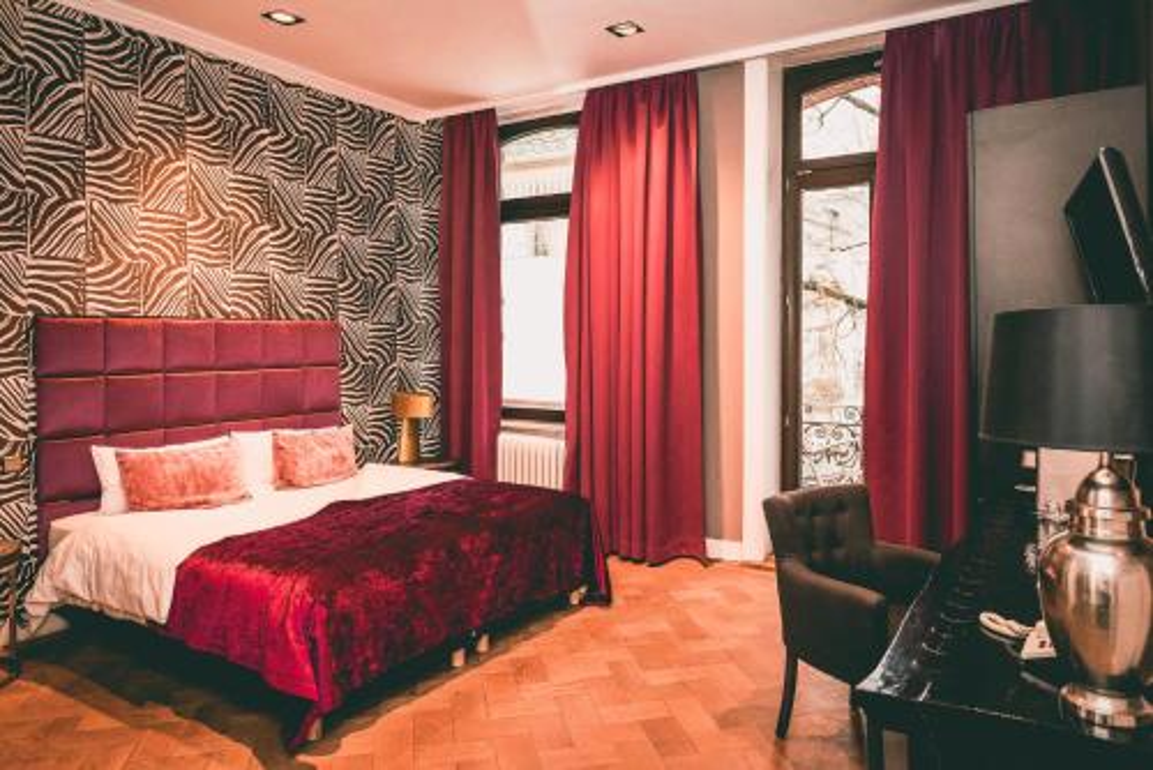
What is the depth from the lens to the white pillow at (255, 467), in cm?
414.5
